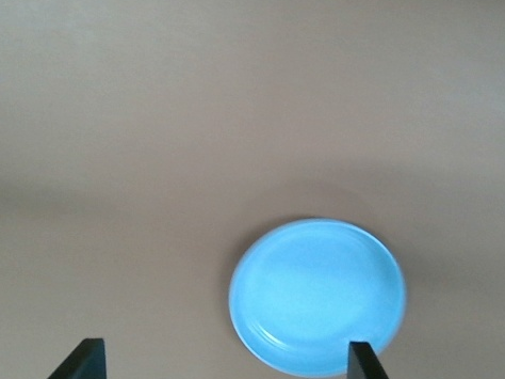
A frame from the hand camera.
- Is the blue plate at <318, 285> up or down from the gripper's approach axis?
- Move the gripper down.
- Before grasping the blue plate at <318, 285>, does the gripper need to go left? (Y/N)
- N
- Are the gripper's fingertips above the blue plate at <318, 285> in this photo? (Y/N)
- N.
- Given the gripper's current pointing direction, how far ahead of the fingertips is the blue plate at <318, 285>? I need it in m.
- Around 0.312 m to go.
